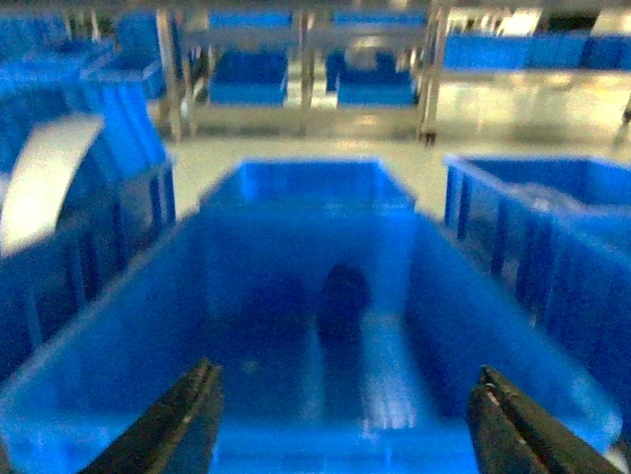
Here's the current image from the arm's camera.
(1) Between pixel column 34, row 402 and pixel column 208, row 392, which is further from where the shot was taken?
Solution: pixel column 34, row 402
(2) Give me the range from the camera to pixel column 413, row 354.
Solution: roughly 55.8 centimetres
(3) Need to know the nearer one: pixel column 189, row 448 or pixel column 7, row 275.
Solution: pixel column 189, row 448
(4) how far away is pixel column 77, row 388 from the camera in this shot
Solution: roughly 28.5 centimetres
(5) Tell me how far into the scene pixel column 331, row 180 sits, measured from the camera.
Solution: roughly 101.4 centimetres
